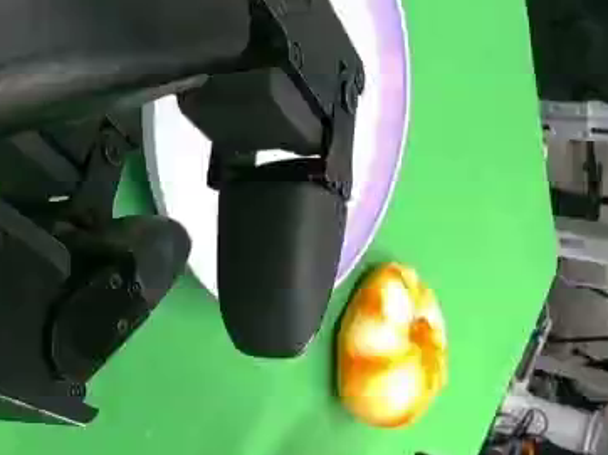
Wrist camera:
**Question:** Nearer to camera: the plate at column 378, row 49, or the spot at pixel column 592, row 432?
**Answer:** That would be the plate at column 378, row 49.

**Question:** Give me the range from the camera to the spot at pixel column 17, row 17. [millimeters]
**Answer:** Depth: 62 mm.

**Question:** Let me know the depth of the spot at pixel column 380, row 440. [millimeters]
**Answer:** It's roughly 488 mm from the lens.

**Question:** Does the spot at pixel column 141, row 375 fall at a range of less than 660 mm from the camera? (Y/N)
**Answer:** Y.

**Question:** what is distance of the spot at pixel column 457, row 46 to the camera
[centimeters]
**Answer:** Approximately 49.4 cm.

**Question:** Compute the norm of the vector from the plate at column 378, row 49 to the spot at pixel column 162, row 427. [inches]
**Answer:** Around 9.3 in, point to point.

